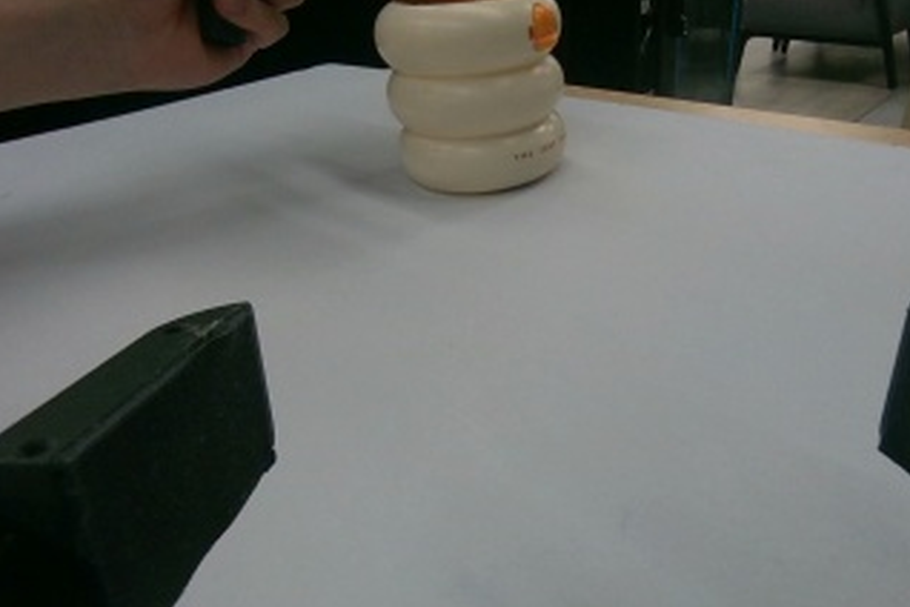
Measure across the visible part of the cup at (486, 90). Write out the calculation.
Physical span ≈ 9.8 cm
Opposite edges: (387, 95), (561, 87)
Span in pixels = sqrt((561 - 387)^2 + (95 - 87)^2) = 174 px
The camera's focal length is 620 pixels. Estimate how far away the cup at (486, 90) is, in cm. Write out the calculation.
Depth = focal length * physical span / span in pixels = 620 * 9.8 / 174 = 34.9 cm
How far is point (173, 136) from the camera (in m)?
0.524
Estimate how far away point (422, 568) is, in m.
0.160
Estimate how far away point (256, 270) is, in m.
0.306
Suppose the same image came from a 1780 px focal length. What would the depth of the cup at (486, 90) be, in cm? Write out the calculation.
Depth = focal length * physical span / span in pixels = 1780 * 9.8 / 174 = 100.3 cm
